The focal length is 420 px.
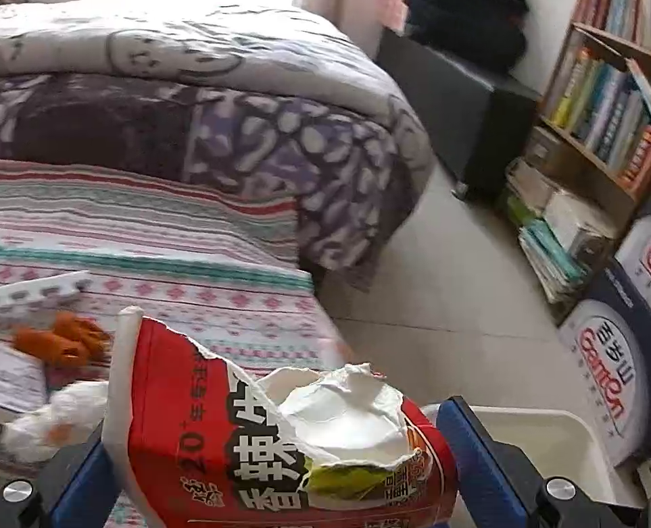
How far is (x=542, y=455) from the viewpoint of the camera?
354 mm

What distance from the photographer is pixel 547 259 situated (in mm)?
910

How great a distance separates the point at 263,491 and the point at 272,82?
555mm

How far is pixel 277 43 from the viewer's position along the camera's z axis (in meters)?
0.618

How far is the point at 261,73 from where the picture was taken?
54.0cm

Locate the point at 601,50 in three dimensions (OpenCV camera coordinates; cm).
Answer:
(74.3, -57.6, 81.7)

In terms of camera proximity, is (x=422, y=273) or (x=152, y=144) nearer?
(x=152, y=144)

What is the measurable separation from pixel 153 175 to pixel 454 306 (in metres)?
0.654

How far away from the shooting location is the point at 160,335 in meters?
0.102

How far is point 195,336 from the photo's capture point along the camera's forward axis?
12.56 inches

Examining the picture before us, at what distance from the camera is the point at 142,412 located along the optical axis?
0.087 m

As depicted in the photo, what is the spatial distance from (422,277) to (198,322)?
26.36 inches

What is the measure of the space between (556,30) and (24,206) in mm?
1783

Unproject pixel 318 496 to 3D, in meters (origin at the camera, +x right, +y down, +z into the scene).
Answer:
(-0.001, 0.054, 0.086)

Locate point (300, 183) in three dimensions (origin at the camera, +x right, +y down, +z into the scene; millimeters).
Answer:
(-31, -101, 520)

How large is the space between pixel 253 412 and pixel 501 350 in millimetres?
812

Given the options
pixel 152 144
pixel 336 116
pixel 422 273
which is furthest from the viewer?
pixel 422 273

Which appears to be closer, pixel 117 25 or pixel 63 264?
pixel 63 264

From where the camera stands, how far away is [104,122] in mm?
470

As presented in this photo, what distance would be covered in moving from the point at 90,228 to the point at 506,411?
442mm

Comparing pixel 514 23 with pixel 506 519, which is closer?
pixel 506 519

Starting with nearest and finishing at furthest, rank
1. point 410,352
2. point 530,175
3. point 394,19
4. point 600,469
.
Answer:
1. point 600,469
2. point 410,352
3. point 530,175
4. point 394,19

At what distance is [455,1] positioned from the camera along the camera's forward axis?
4.636 ft
